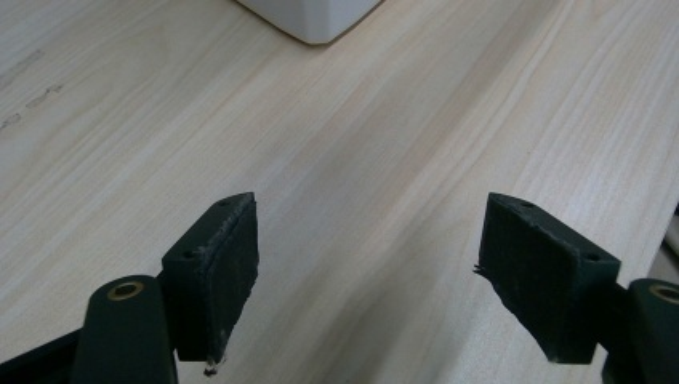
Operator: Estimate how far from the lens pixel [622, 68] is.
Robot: 0.178 m, roughly.
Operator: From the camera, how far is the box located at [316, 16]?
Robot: It's about 0.162 m away.
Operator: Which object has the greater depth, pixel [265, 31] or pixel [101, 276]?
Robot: Pixel [265, 31].
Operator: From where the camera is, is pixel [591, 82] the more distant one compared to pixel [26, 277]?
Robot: Yes
